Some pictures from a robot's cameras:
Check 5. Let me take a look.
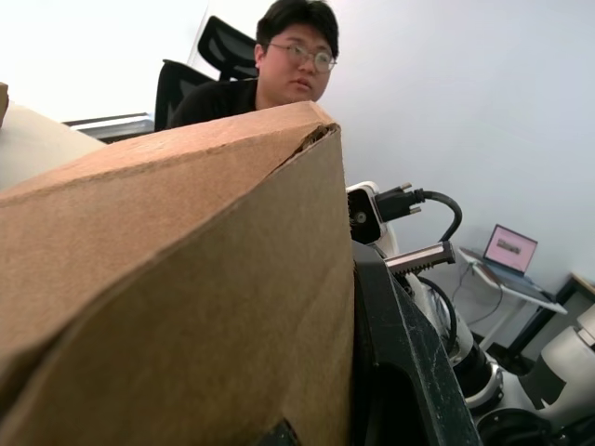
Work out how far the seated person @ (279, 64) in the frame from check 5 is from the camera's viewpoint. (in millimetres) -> 868
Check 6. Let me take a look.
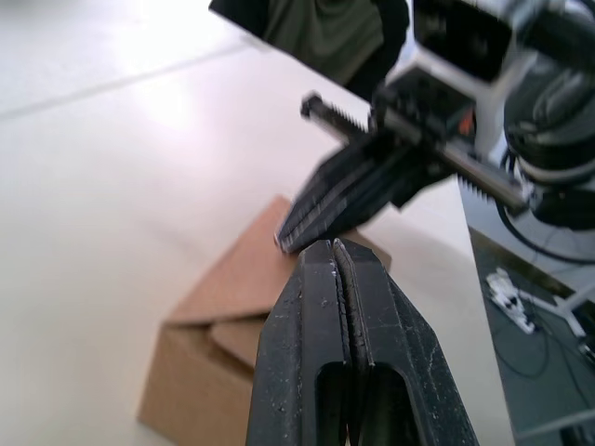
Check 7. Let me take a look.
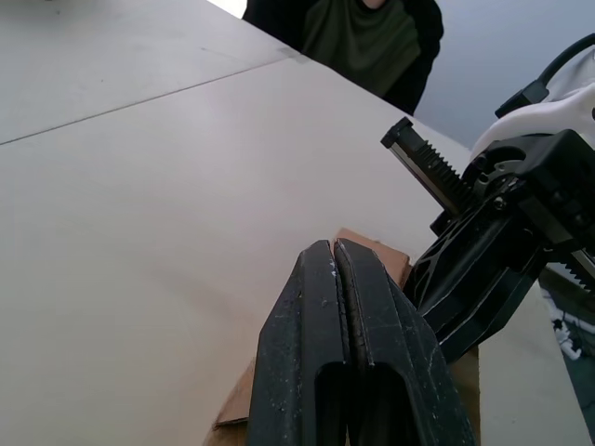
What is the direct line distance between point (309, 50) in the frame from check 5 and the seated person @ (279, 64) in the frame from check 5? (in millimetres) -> 77
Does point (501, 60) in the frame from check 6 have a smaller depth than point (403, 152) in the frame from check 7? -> Yes
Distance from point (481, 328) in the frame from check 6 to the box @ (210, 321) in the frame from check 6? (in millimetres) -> 255
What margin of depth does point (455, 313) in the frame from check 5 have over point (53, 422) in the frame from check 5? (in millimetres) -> 284
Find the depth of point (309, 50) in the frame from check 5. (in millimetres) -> 856
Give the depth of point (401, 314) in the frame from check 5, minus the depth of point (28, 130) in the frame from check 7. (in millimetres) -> -184
